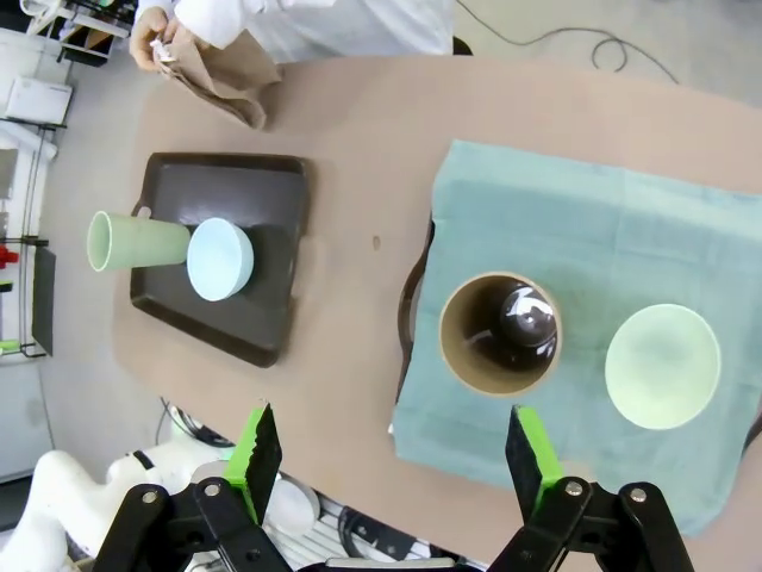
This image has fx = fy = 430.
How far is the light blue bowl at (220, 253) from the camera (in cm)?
58.4
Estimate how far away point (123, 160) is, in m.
2.298
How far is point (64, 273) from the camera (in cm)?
280.0
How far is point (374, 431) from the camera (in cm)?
52.8
